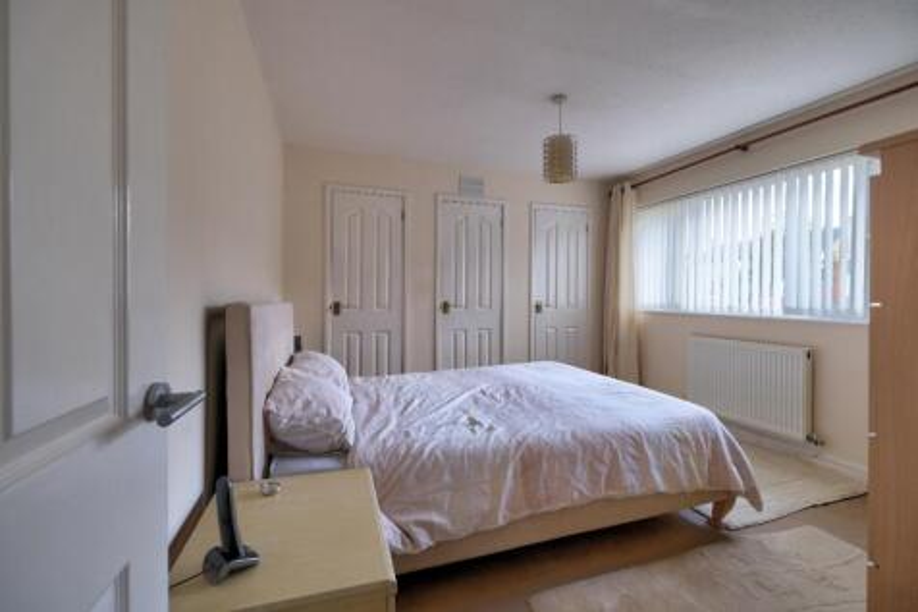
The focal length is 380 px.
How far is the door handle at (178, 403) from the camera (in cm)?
46.8
